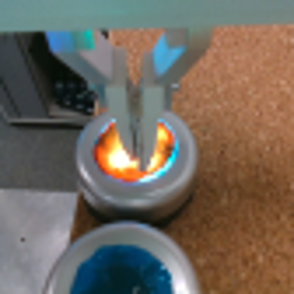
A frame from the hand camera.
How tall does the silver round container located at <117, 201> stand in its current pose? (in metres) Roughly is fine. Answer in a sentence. In this pose, the height of the silver round container located at <117, 201> is 0.04 meters.
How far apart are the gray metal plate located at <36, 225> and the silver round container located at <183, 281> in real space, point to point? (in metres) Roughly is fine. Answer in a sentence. The actual distance between the gray metal plate located at <36, 225> and the silver round container located at <183, 281> is close to 0.54 meters.
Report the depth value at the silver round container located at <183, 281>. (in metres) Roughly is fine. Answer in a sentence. The distance from the camera to the silver round container located at <183, 281> is 0.16 meters.
